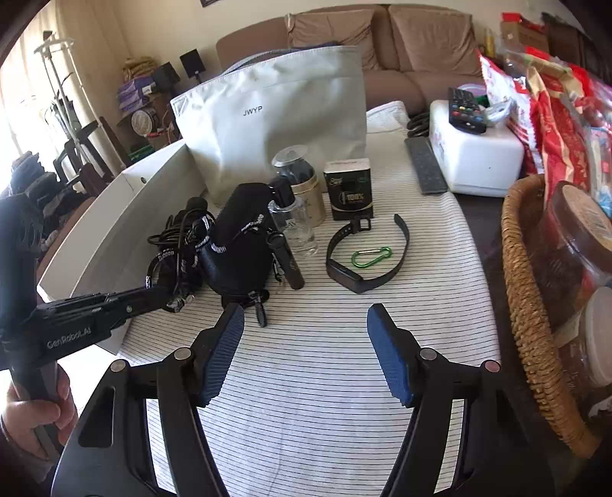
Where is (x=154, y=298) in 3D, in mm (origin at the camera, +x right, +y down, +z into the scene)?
(-119, 42, 159)

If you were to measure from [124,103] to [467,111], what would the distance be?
229.0cm

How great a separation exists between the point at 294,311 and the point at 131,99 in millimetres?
2185

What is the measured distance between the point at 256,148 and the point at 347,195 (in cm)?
14.2

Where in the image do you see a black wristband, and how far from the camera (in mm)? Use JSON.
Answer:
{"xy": [343, 270], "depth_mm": 221}

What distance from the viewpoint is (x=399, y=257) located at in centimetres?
24.0

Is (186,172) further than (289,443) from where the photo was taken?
Yes

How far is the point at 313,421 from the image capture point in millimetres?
153

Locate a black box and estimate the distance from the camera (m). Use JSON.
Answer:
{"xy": [347, 189], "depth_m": 0.258}

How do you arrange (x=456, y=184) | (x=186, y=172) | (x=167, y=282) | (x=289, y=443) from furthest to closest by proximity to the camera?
(x=186, y=172) → (x=456, y=184) → (x=167, y=282) → (x=289, y=443)

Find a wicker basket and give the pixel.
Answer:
[524,306]

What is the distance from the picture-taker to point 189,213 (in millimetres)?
282

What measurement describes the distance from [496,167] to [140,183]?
74.4 centimetres

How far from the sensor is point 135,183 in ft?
1.66

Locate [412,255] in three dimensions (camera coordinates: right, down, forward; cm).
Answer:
(11.7, 0.9, 23.6)

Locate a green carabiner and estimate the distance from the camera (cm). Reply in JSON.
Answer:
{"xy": [371, 256], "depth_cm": 25.0}

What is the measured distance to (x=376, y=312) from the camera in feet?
0.33

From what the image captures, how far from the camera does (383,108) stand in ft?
1.52

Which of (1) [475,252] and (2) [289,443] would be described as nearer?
(2) [289,443]

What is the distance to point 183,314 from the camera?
0.25m

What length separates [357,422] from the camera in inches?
5.68
